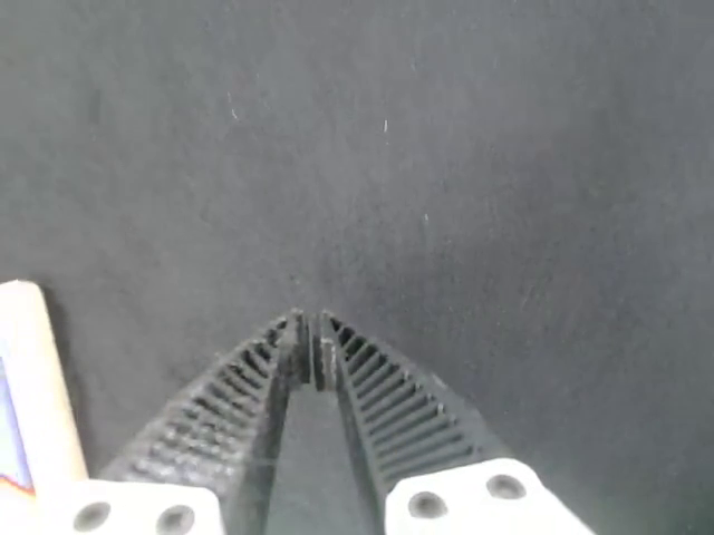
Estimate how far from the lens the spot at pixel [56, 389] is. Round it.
About 0.15 m

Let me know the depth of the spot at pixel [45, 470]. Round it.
About 0.15 m

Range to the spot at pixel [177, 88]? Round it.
About 0.16 m

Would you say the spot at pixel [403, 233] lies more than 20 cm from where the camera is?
No

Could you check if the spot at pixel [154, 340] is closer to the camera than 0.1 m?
No

